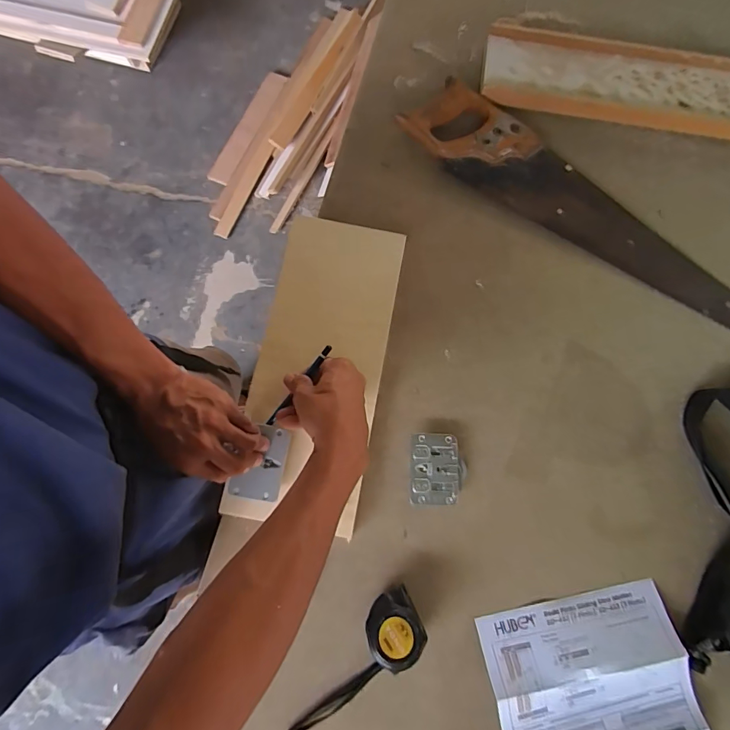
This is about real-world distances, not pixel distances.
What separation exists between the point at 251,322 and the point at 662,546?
114.7cm

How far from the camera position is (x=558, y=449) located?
52.0 cm

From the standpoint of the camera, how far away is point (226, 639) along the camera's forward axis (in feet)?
0.92

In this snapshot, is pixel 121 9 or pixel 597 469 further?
pixel 121 9

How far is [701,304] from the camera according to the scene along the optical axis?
554mm

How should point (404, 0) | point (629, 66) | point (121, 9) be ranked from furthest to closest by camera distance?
1. point (121, 9)
2. point (404, 0)
3. point (629, 66)

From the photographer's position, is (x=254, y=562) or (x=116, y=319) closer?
(x=254, y=562)

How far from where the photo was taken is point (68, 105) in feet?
4.74

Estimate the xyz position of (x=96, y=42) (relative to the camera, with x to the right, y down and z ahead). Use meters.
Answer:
(-0.835, -1.002, 1.251)

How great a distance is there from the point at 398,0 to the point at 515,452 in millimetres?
706

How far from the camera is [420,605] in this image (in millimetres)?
485

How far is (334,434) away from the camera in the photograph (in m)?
0.38

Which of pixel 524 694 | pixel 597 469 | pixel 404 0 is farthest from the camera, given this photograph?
pixel 404 0

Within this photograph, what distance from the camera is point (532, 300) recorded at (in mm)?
551

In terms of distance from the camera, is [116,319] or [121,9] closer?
[116,319]

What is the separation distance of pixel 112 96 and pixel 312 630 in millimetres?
1756

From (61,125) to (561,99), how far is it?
5.394 feet

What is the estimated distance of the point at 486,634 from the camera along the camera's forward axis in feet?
1.57

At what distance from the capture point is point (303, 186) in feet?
4.58

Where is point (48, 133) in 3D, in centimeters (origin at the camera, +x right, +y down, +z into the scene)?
(-110.3, -81.0, 142.4)

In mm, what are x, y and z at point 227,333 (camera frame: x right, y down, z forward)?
(-432, -102, 1325)

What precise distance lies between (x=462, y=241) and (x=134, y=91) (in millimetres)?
1587

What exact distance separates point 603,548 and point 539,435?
0.14 metres
